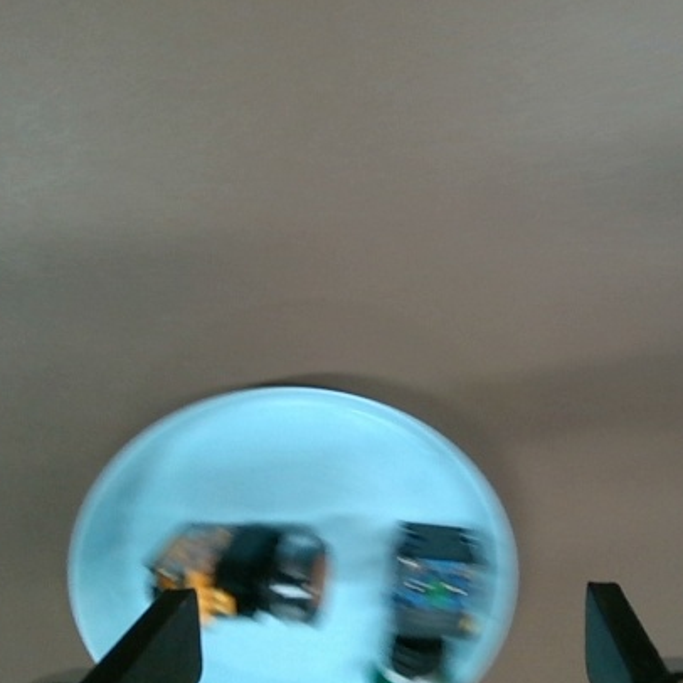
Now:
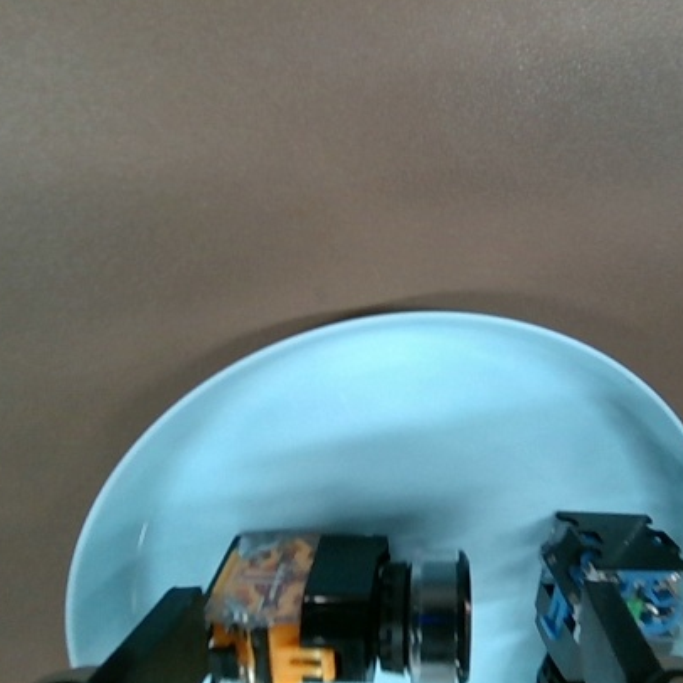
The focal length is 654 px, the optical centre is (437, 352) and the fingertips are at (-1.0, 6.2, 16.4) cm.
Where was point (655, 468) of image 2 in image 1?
[462, 497]
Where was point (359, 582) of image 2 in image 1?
[253, 554]
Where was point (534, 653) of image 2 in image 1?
[391, 625]
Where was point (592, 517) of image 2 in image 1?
[423, 526]
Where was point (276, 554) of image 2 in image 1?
[205, 535]
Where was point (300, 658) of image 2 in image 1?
[213, 599]
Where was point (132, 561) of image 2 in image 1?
[112, 533]
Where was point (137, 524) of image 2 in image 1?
[116, 510]
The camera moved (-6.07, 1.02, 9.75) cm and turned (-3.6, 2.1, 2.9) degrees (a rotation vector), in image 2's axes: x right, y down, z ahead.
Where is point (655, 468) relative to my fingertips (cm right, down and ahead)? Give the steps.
In image 1: (462, 497)
Lens distortion: small
With the camera's turn undone = (462, 497) rotated by (3.6, -2.1, -2.9) degrees = (444, 454)
Parallax in x = 444 - 655 = -211 px
Pixels from centre = 444 - 437 = 7 px
Depth = (focal length · move right - pixels from centre · move ahead) / parallax = (654 · (-6.07) - 7 · 9.75) / (-211) = (-3969.78 - 68.25) / (-211) = -4038.03 / (-211) = 19.1 cm
Right of the camera = (x - centre x) · depth / focal length = (655 - 437) · 19.1 / 654 = 6.4 cm
Down from the camera = (y - centre y) · depth / focal length = (468 - 352) · 19.1 / 654 = 3.4 cm
From the fingertips = (right, down, depth) - fingertips = (6.4, 3.4, 19.1) - (-1.0, 6.2, 16.4) = (7.4, -2.8, 2.7) cm
Would the fingertips close on that exact spot? no
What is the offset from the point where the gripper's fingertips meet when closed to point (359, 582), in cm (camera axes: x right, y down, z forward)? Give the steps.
In image 1: (253, 554)
Lens distortion: small
With the camera's turn undone = (253, 554) rotated by (3.6, -2.1, -2.9) degrees = (240, 521)
Parallax in x = 240 - 359 = -119 px
Pixels from centre = 240 - 437 = -197 px
Depth = (focal length · move right - pixels from centre · move ahead) / parallax = (654 · (-6.07) - (-197) · 9.75) / (-119) = (-3969.78 - (-1920.75)) / (-119) = -2049.03 / (-119) = 17.2 cm
Right of the camera = (x - centre x) · depth / focal length = (359 - 437) · 17.2 / 654 = -2.1 cm
Down from the camera = (y - centre y) · depth / focal length = (582 - 352) · 17.2 / 654 = 6.0 cm
From the fingertips = (right, down, depth) - fingertips = (-2.1, 6.0, 17.2) - (-1.0, 6.2, 16.4) = (-1.1, -0.2, 0.8) cm
Would the fingertips close on that exact spot? maybe
